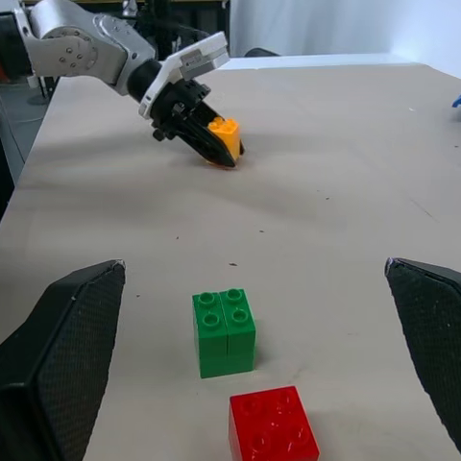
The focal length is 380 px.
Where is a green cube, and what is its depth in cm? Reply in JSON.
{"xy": [221, 331], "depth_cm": 18.8}
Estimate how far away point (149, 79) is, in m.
0.39
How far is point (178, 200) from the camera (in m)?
0.35
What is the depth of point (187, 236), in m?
0.31
